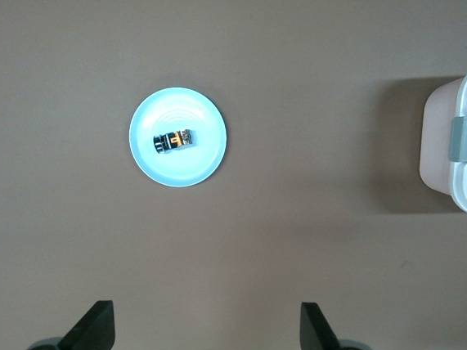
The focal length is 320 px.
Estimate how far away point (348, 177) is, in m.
0.621
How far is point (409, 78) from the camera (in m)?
0.582
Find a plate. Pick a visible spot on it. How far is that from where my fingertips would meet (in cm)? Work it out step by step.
Where the fingertips would meet: at (207, 319), depth: about 16.4 cm
Plate: at (183, 168), depth: about 62.2 cm
Ahead = object depth - fingertip depth = 62.2 - 16.4 = 45.8 cm
Right of the fingertips: about -7.6 cm
Down from the fingertips: about -12.3 cm
Distance = sqrt(ahead^2 + right^2 + down^2) = sqrt(45.8^2 + (-7.6)^2 + (-12.3)^2) = 48.0 cm
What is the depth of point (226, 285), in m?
0.672
